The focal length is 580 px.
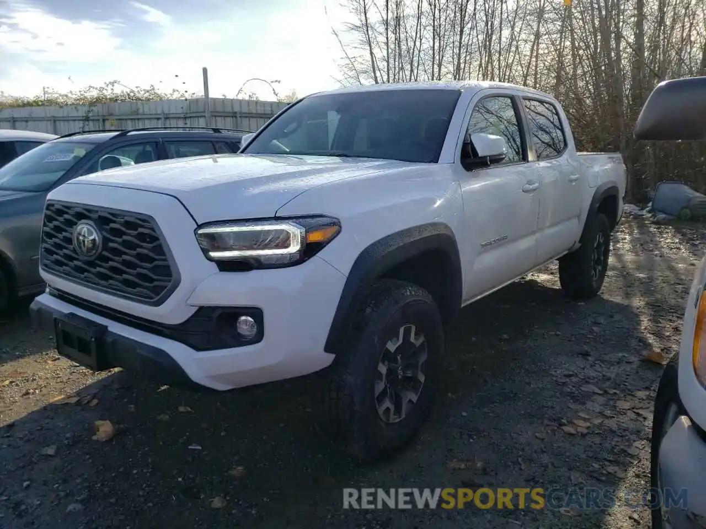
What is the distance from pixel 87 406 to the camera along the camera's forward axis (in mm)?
3463

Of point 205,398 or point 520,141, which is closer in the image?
point 205,398

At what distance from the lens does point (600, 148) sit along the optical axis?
1191cm

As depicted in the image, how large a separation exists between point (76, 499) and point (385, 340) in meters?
1.56

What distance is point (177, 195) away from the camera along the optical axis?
242 cm

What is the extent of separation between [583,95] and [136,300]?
1167cm

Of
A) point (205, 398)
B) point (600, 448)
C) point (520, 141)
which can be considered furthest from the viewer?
point (520, 141)

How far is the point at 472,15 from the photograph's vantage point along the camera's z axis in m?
11.5

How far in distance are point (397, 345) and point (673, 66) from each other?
11.2m

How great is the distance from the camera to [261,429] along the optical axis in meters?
3.19

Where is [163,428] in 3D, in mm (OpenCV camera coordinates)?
(-1048, 911, 3189)

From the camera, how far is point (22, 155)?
5758 millimetres

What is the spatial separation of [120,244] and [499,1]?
36.4 ft

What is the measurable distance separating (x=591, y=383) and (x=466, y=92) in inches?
81.0

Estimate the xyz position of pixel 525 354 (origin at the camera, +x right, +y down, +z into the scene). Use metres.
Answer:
(1.27, 0.66, 4.25)

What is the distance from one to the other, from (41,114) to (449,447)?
14.9 m

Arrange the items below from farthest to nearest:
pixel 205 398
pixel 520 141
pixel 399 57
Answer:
pixel 399 57
pixel 520 141
pixel 205 398

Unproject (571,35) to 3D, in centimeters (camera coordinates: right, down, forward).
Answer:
(448, -471, 1184)

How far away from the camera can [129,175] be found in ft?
9.27

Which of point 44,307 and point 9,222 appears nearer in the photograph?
point 44,307

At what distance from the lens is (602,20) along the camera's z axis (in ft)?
37.5

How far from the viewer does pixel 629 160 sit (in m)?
11.7
